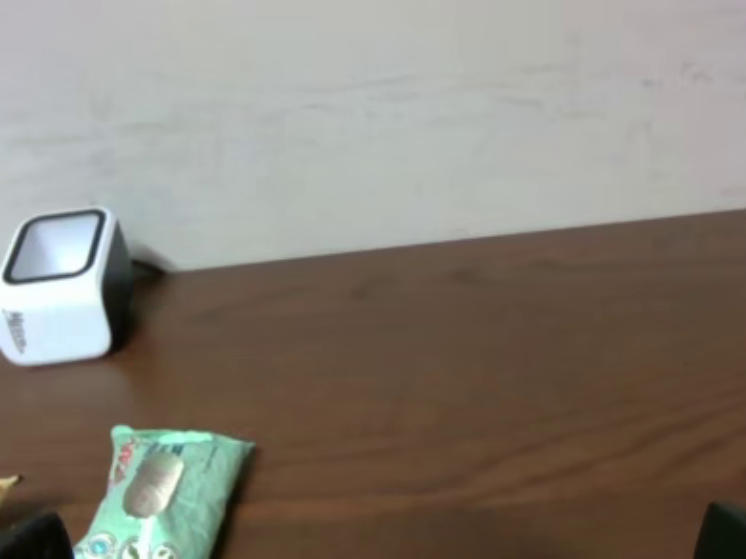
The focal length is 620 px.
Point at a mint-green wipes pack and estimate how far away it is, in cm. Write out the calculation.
Pixel: (142, 552)
Edge pixels: (97, 509), (211, 540)
Span in pixels = √((211 - 97)² + (540 - 509)²) = 118 px
Physical span ≈ 5.7 cm
Depth = focal length × physical span / span in pixels = 620 × 5.7 / 118 = 29.9 cm
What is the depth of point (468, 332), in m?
0.46
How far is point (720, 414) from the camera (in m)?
0.36
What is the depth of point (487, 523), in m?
0.31
